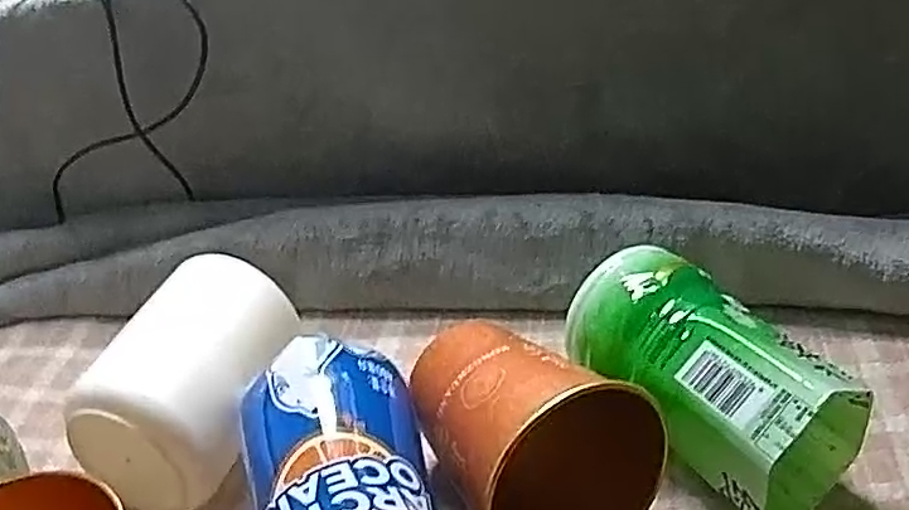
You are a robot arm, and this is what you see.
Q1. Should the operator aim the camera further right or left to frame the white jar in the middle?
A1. left

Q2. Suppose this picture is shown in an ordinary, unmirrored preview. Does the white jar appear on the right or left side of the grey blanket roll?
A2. left

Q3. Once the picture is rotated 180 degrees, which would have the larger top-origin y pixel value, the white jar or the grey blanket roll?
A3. the grey blanket roll

